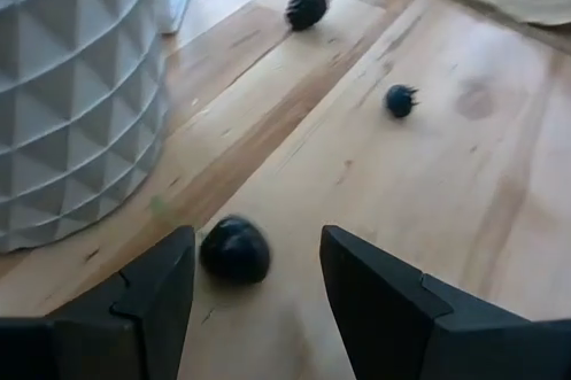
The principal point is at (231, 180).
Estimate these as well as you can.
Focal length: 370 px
Prompt: Find the displacement vector from the gripper fingertips to the glossy dark berry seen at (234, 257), in centimeters, with components along the camera axes, x forward, y left, z up.
Response: 1.3, 0.9, -0.6

